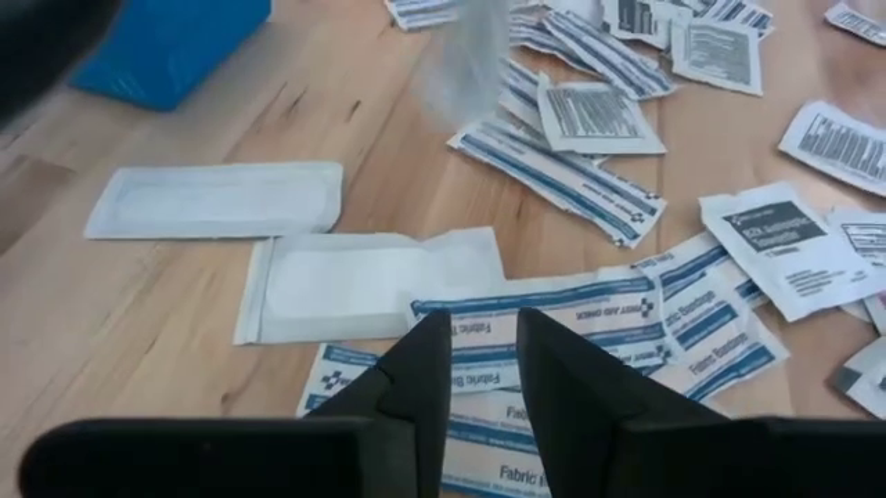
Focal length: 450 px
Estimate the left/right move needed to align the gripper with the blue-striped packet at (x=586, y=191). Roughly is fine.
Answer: The horizontal offset in the image from the tool tip to the blue-striped packet at (x=586, y=191) is 2 in to the right.
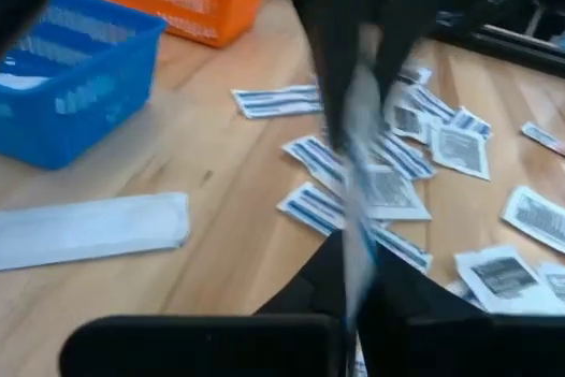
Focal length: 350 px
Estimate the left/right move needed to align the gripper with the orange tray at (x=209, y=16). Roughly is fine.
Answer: The horizontal offset in the image from the tool tip to the orange tray at (x=209, y=16) is 4 in to the left.
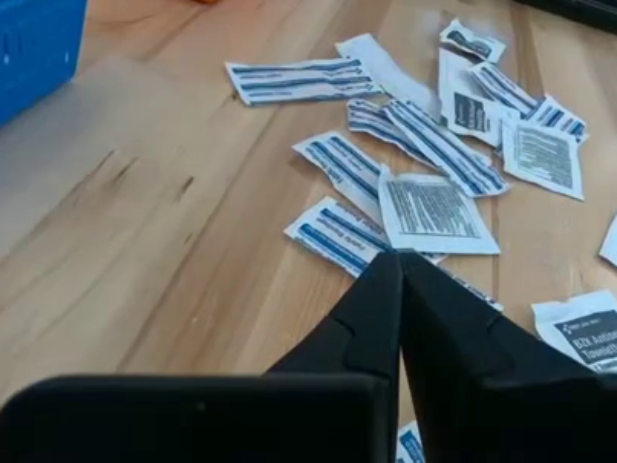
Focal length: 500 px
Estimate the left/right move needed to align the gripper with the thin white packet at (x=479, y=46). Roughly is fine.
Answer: The horizontal offset in the image from the tool tip to the thin white packet at (x=479, y=46) is 3 in to the right.
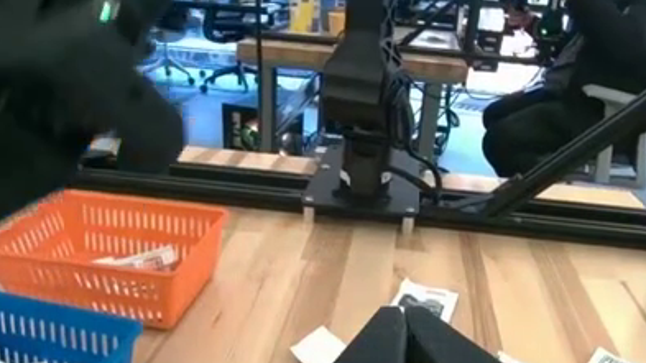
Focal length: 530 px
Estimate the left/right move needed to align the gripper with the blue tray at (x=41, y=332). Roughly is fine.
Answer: The horizontal offset in the image from the tool tip to the blue tray at (x=41, y=332) is 8 in to the left.
